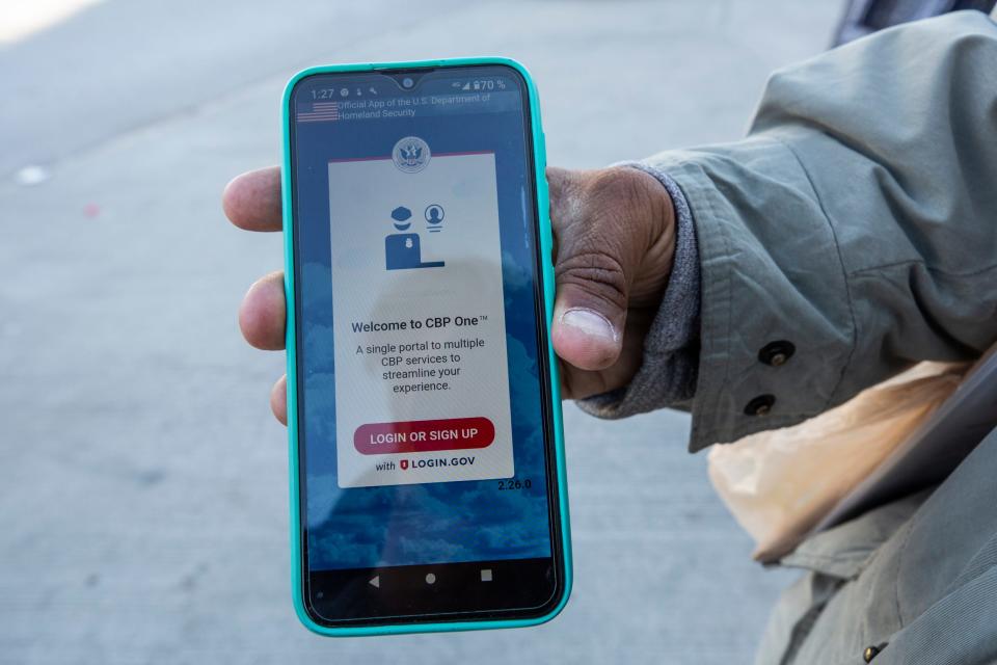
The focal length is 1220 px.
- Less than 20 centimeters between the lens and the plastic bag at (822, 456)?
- no
